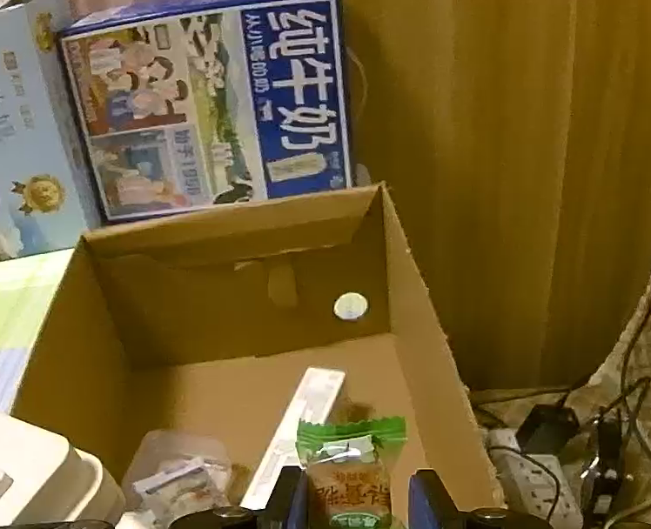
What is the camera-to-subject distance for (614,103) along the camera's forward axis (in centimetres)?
74.8

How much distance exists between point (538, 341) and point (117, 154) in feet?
2.143

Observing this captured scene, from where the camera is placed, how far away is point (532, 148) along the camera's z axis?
0.774 meters

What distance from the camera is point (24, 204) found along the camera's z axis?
63.5cm

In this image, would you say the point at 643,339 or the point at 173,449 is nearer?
the point at 173,449

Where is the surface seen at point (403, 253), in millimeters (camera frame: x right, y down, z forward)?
(46, -7, 387)

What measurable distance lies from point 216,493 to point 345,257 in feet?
0.636

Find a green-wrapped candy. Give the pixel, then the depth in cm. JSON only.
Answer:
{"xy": [350, 489], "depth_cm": 13.3}

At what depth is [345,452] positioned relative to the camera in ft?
0.455

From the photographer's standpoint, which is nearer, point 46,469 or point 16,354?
point 46,469

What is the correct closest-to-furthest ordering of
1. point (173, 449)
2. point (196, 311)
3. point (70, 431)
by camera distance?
1. point (70, 431)
2. point (173, 449)
3. point (196, 311)

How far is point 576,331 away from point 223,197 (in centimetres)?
58.1

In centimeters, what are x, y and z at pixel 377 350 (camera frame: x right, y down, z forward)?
(3.9, 6.4, 48.7)

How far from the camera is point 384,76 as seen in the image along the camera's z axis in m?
0.712

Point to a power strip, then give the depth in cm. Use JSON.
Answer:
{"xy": [533, 484], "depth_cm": 69.9}

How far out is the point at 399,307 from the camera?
0.434 metres

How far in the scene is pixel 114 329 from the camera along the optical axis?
0.461m

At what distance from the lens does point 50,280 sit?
2.053 feet

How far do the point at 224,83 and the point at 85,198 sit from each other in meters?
0.190

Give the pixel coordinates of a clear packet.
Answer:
(177, 476)
